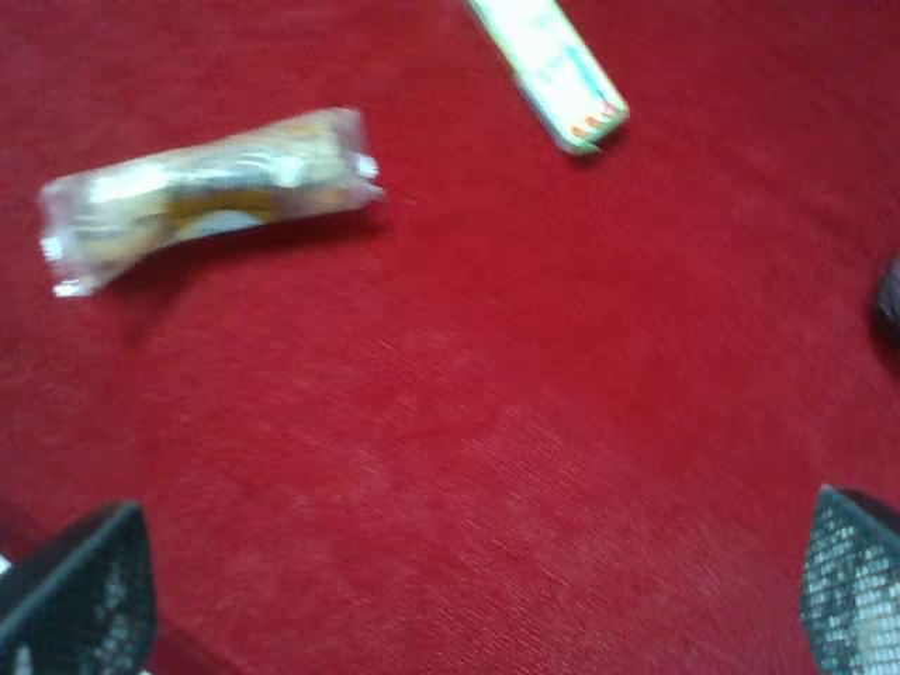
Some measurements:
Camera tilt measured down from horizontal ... 84°
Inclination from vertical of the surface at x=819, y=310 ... 90°
